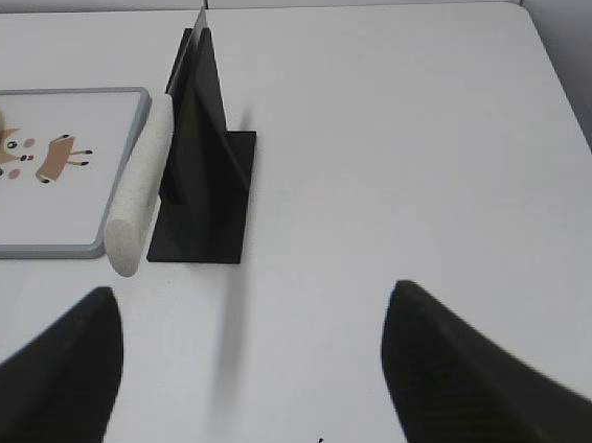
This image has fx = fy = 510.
tool tip to the handle - 16.9 centimetres
